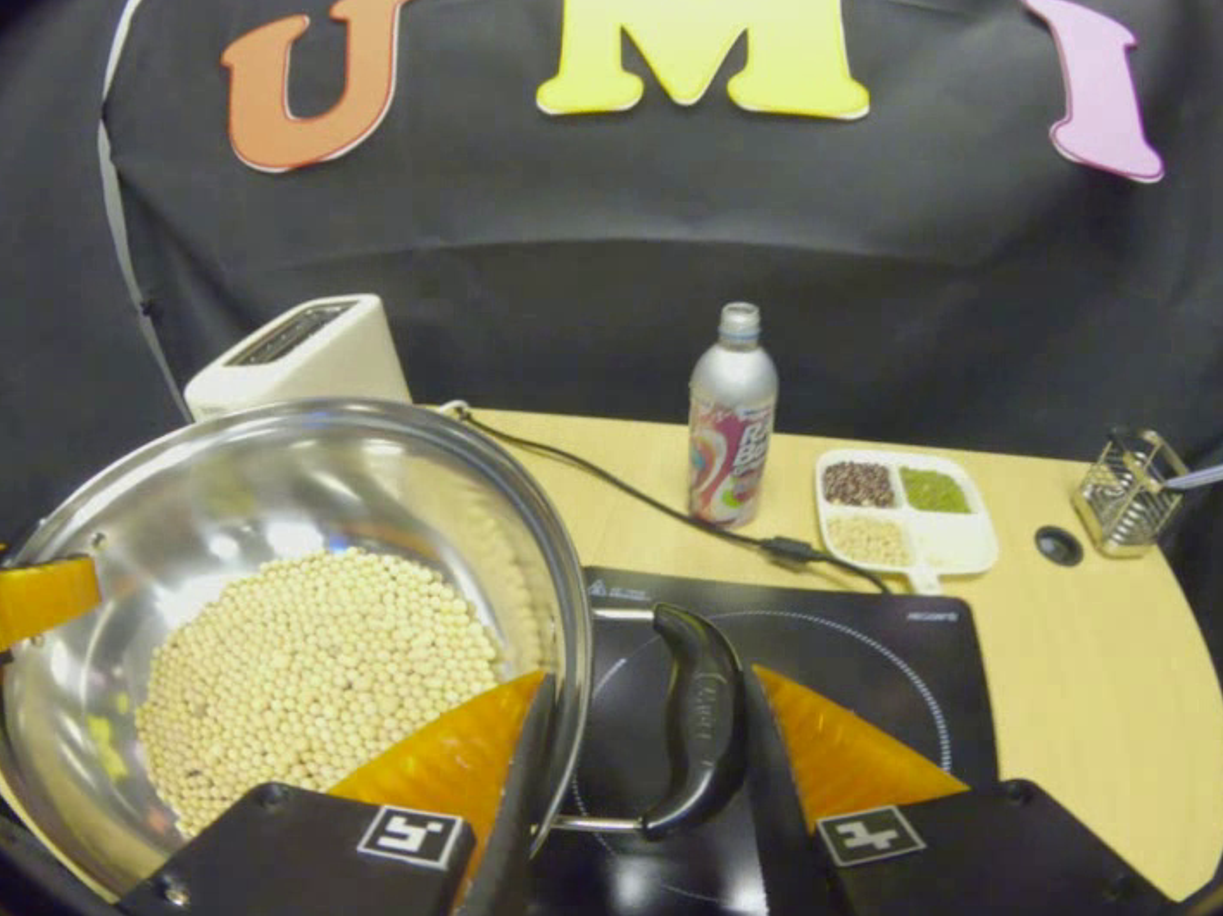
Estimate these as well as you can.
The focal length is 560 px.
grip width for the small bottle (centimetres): 6.2
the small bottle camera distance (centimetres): 38.9
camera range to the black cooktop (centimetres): 31.8
